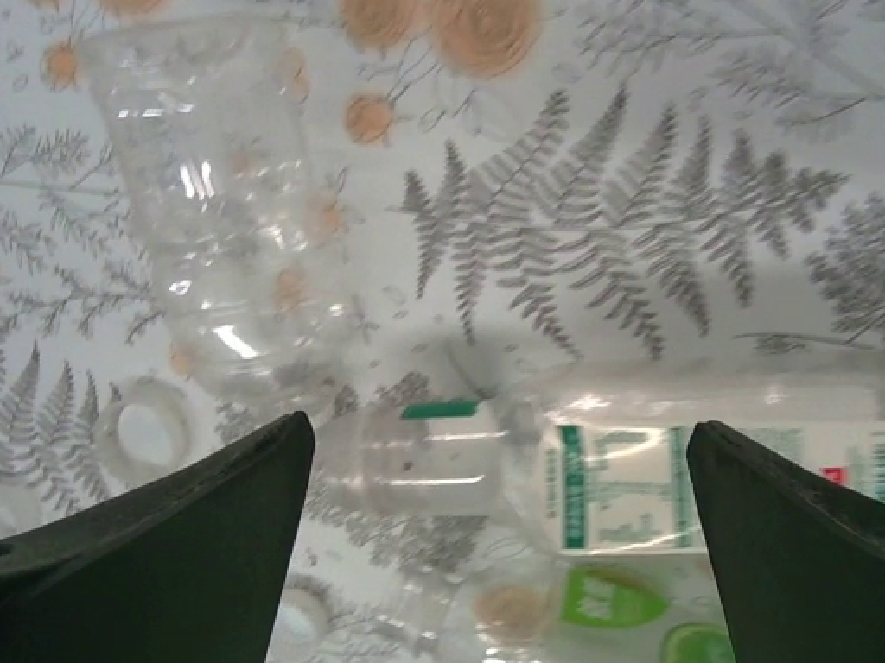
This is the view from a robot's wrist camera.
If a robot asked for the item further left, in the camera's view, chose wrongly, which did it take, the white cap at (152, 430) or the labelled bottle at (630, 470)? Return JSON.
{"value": "the labelled bottle"}
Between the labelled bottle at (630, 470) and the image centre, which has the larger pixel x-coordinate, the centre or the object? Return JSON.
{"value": "the object"}
